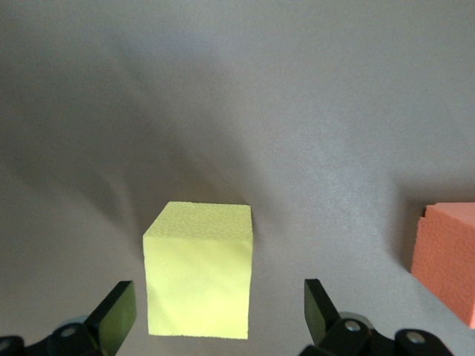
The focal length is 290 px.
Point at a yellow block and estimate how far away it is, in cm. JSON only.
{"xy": [198, 242], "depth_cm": 15.3}
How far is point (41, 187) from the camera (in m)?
0.207
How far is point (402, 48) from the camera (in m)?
0.187
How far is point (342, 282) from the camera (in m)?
0.222
